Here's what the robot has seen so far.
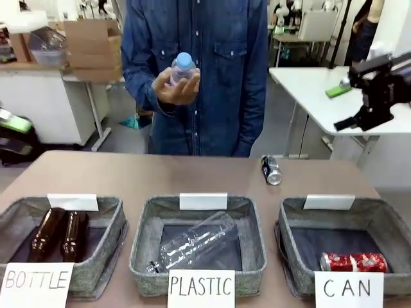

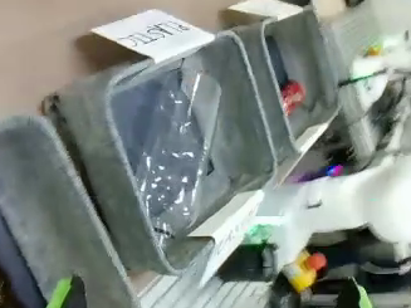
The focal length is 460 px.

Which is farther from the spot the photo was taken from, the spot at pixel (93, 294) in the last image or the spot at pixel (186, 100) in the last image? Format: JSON {"value": "spot at pixel (186, 100) in the last image"}
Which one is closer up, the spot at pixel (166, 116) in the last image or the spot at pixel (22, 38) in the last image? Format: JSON {"value": "spot at pixel (22, 38) in the last image"}
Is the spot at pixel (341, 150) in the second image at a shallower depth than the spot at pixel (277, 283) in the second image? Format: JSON {"value": false}
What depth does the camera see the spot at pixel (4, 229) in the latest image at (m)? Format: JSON {"value_m": 0.400}
